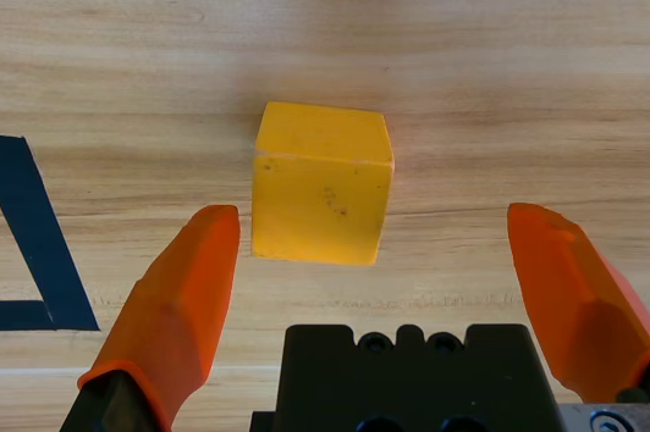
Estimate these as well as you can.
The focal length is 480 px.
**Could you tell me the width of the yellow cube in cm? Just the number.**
3.9

